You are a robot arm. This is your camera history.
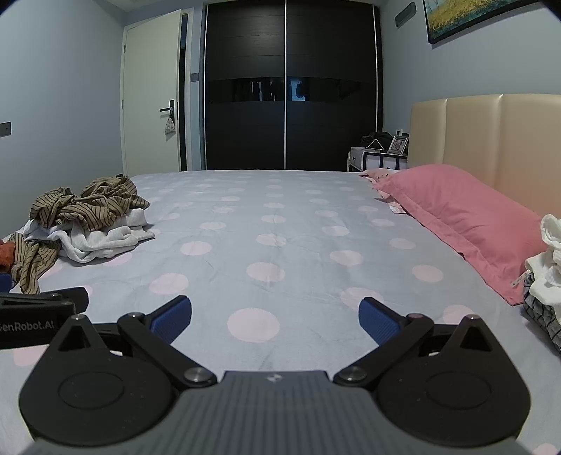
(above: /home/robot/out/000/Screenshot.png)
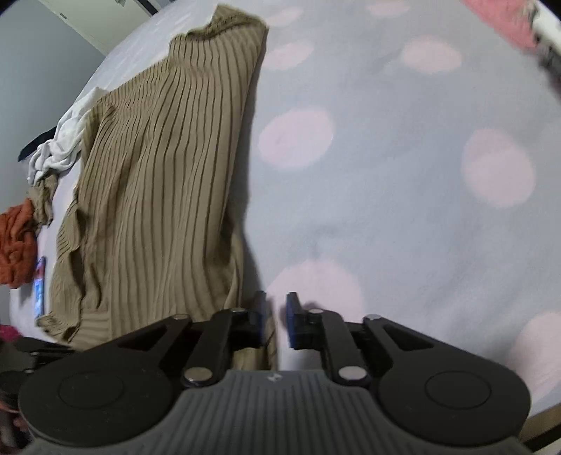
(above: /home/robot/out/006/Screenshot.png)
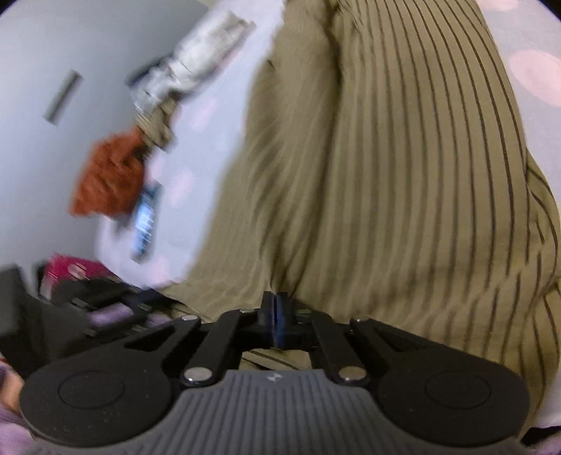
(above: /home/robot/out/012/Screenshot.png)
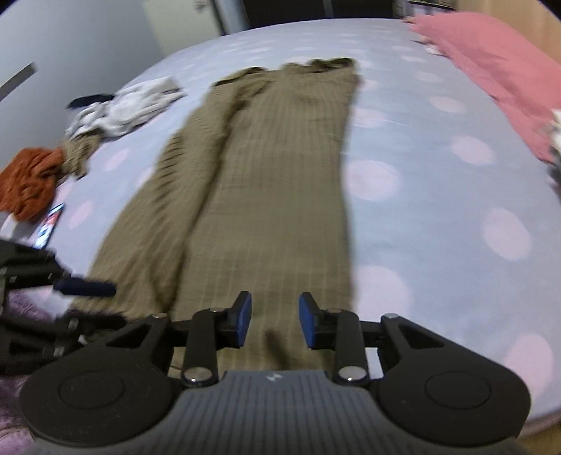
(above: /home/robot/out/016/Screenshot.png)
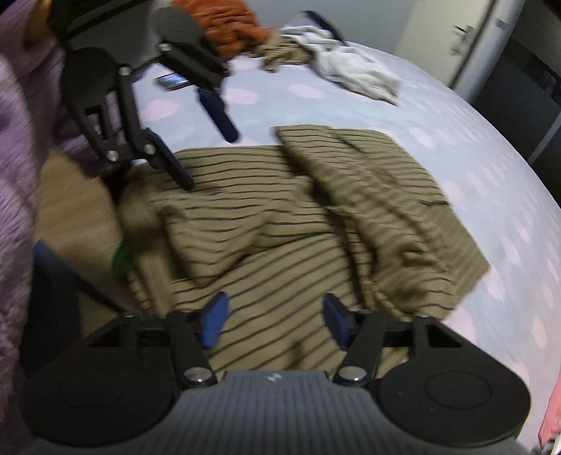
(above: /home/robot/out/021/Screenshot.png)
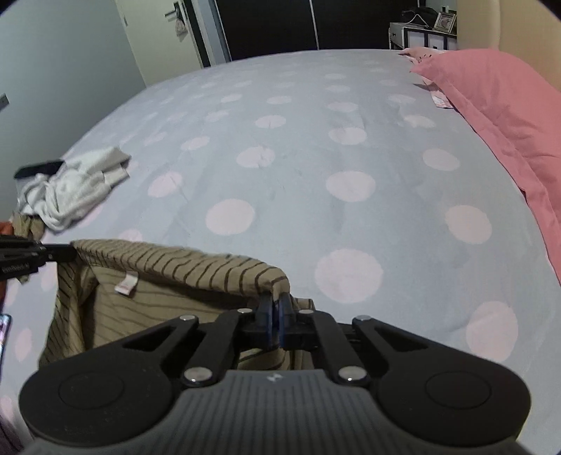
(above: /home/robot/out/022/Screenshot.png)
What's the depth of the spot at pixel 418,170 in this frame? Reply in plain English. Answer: I'd estimate 355 millimeters.
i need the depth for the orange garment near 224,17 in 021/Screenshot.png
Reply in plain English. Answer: Roughly 522 millimeters.
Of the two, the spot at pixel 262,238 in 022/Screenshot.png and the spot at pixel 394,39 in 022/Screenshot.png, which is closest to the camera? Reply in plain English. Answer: The spot at pixel 262,238 in 022/Screenshot.png is in front.
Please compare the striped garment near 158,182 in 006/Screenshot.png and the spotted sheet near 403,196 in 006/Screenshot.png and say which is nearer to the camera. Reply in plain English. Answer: The spotted sheet.
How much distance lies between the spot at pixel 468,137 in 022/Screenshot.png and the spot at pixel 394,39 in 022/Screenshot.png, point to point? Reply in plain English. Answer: Looks like 1452 millimeters.
